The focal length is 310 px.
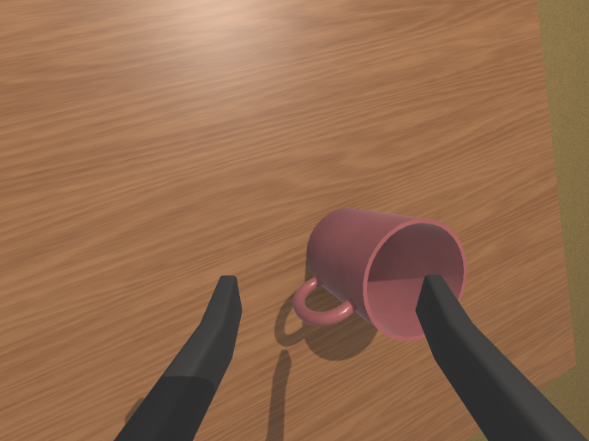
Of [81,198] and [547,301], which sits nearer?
[81,198]

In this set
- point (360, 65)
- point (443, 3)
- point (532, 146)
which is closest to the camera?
point (360, 65)

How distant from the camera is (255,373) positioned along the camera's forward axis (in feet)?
0.962

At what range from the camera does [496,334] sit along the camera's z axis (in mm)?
392

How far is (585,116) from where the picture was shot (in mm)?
1697

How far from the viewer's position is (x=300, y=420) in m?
0.314

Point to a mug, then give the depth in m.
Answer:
[390, 273], 0.300 m

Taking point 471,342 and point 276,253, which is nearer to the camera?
point 471,342

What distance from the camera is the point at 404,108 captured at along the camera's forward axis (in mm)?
313

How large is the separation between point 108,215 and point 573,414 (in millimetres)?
2899

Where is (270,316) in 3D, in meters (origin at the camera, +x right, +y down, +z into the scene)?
(-0.023, 0.092, 0.292)

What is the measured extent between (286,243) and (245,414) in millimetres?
170

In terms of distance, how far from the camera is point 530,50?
1.174 ft

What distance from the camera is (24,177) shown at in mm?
221

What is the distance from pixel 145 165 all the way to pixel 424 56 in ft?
0.943

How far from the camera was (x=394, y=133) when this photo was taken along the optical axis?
31.3 centimetres

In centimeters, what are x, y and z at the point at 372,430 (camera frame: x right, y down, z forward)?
(8.8, 23.8, 34.5)

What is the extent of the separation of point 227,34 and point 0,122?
0.574ft
